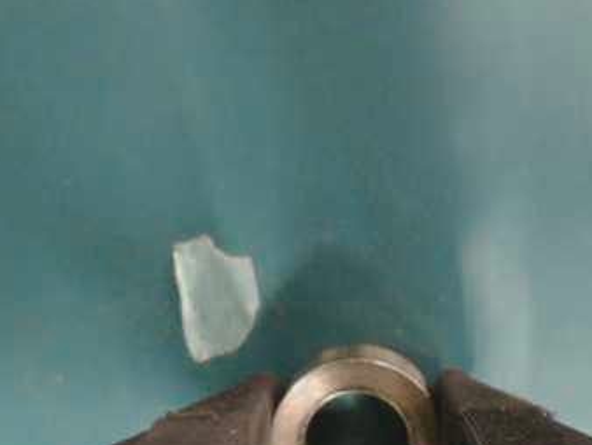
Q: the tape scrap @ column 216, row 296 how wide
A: 1.2 centimetres
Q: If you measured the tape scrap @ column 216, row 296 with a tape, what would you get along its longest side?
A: I'd guess 1.8 centimetres.
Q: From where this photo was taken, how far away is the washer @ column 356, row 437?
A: Somewhere near 17.6 centimetres.
